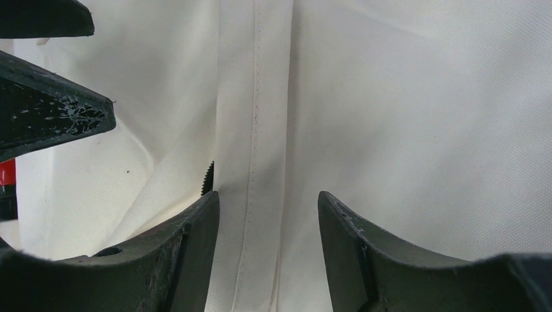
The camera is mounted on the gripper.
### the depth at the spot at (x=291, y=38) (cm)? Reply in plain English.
The camera is separated from the spot at (x=291, y=38) by 16.2 cm.

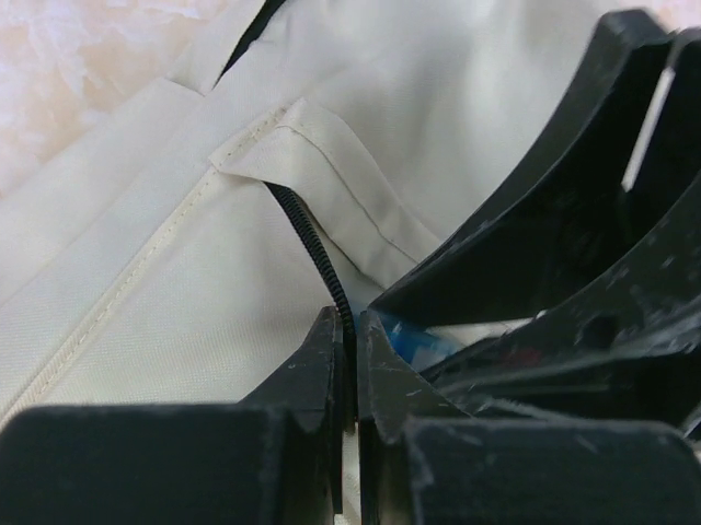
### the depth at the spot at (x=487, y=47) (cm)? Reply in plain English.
The camera is separated from the spot at (x=487, y=47) by 25.2 cm.

